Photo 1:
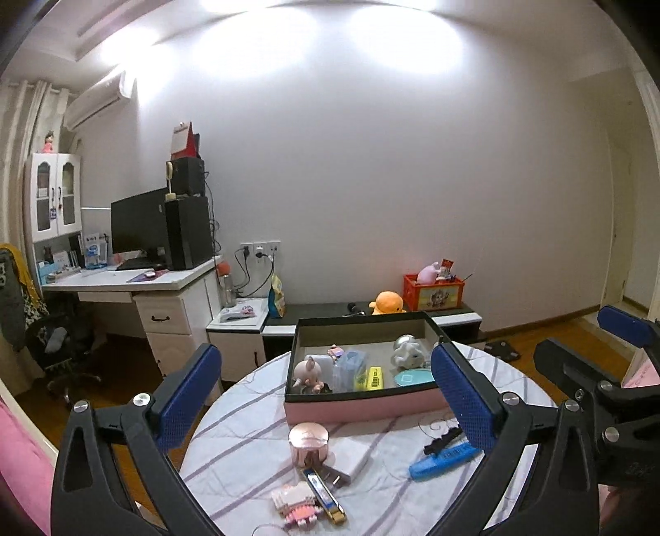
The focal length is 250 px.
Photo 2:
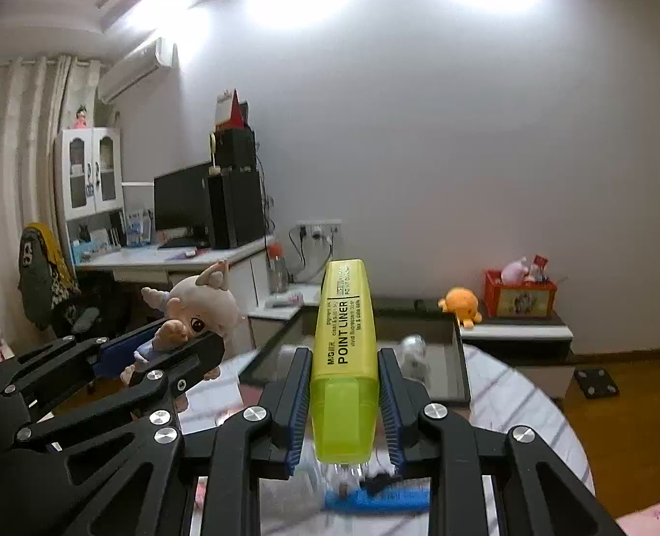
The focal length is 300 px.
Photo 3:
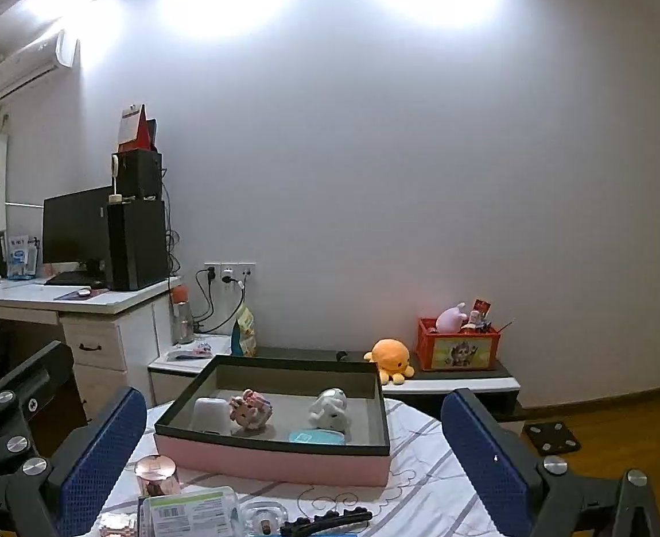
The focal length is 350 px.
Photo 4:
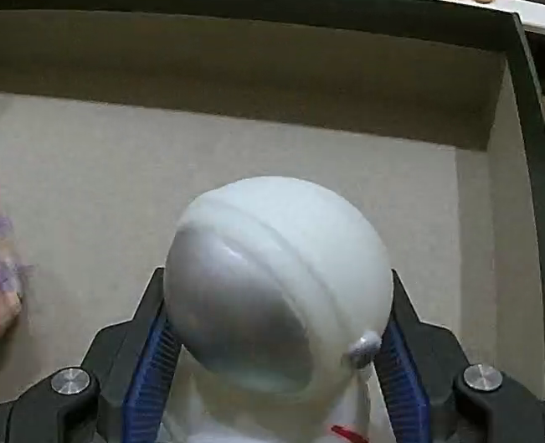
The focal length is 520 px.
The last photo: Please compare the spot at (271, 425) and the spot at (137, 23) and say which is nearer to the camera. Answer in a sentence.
The nearer to the camera, of the spot at (271, 425) and the spot at (137, 23), is the spot at (271, 425).
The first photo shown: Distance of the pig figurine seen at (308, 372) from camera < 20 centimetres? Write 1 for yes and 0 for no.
0
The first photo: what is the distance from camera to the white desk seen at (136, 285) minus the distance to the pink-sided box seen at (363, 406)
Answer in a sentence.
The camera's distance to the white desk seen at (136, 285) is greater than its distance to the pink-sided box seen at (363, 406) by 64 centimetres.
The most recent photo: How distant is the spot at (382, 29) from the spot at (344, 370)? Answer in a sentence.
Going straight from the spot at (344, 370) to the spot at (382, 29) covers 15 centimetres.
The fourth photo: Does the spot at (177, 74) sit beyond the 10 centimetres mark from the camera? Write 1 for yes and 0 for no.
1
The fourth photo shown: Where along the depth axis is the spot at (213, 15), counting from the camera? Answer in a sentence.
The picture puts the spot at (213, 15) at a depth of 20 centimetres.
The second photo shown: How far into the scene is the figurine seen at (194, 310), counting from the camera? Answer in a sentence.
The figurine seen at (194, 310) lies at roughly 14 centimetres from the camera.
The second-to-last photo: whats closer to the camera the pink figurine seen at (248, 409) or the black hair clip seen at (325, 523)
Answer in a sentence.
Depth-wise, of the pink figurine seen at (248, 409) and the black hair clip seen at (325, 523), the nearer is the black hair clip.
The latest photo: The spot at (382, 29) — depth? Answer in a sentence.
The spot at (382, 29) has a depth from the camera of 19 centimetres.
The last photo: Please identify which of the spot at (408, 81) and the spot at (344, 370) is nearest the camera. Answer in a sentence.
Between the spot at (408, 81) and the spot at (344, 370), the one that comes first in depth is the spot at (344, 370).
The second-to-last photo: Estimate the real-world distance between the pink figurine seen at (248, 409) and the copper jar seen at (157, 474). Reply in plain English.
Straight-line distance, the pink figurine seen at (248, 409) to the copper jar seen at (157, 474): 17 centimetres.
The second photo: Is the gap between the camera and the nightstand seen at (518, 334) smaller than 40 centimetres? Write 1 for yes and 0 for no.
0
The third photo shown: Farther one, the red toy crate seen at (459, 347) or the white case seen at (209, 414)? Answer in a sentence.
Comparing the white case seen at (209, 414) and the red toy crate seen at (459, 347), the more distant object is the red toy crate.
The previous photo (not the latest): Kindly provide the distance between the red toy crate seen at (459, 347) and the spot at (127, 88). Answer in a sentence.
The distance separating the red toy crate seen at (459, 347) and the spot at (127, 88) is roughly 199 centimetres.
